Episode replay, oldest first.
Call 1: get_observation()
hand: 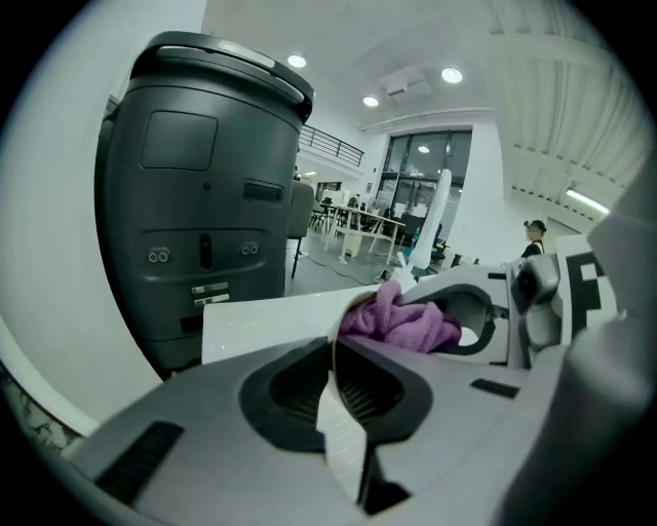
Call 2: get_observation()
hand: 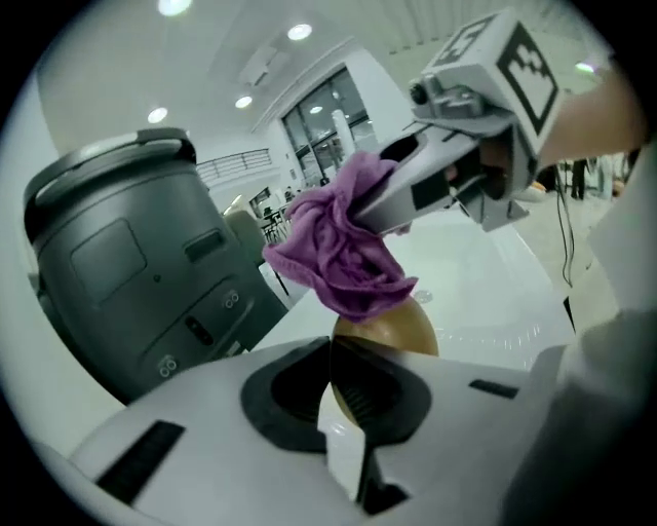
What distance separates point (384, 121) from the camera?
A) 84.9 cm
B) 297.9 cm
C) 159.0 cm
B) 297.9 cm
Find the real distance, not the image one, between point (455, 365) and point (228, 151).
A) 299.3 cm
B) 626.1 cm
B) 626.1 cm
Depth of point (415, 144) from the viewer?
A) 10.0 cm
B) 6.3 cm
A) 10.0 cm
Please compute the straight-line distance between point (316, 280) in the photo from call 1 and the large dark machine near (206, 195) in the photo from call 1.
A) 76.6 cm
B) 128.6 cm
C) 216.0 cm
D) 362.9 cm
B) 128.6 cm
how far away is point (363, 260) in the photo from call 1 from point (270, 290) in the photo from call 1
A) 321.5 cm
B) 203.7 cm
B) 203.7 cm
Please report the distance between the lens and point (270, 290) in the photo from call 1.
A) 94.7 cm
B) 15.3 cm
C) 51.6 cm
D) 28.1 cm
C) 51.6 cm
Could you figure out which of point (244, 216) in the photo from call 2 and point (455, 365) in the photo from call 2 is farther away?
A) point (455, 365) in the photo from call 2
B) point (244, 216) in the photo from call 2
B) point (244, 216) in the photo from call 2
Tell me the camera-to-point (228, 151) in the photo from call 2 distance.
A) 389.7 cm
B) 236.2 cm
A) 389.7 cm
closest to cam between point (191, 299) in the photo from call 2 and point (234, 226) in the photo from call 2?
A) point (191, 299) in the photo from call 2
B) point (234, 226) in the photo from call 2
A) point (191, 299) in the photo from call 2
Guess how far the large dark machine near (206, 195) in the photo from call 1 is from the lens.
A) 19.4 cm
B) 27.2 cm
B) 27.2 cm
